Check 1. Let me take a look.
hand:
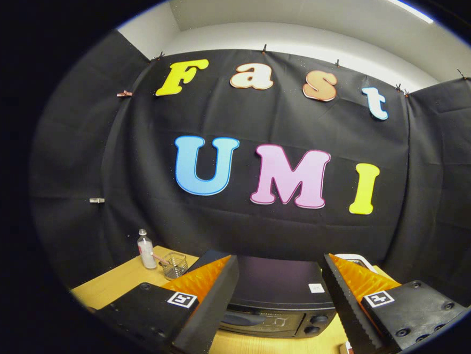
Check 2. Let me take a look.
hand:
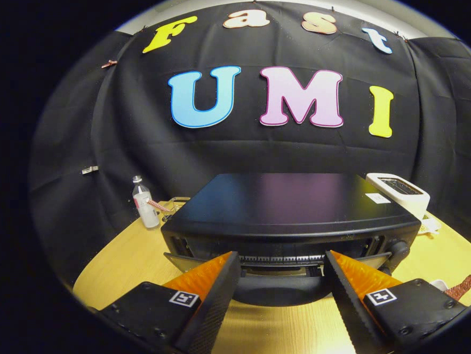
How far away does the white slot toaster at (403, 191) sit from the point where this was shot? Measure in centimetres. 26.2 cm
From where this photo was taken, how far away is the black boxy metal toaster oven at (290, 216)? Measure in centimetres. 18.5 cm
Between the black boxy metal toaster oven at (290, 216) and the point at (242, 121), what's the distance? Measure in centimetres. 58.9 cm
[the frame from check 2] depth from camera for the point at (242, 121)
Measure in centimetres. 68.3 cm
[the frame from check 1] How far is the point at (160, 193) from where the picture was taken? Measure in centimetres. 84.9 cm
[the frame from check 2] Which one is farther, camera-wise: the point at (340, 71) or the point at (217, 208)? the point at (340, 71)
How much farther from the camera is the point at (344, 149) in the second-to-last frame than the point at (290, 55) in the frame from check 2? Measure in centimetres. 18.3 cm
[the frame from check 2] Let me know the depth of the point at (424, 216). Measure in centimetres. 28.3 cm
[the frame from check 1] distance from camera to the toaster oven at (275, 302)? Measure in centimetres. 22.9 cm
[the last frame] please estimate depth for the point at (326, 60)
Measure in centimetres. 54.7 cm
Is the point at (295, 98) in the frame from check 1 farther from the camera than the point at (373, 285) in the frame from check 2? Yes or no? yes
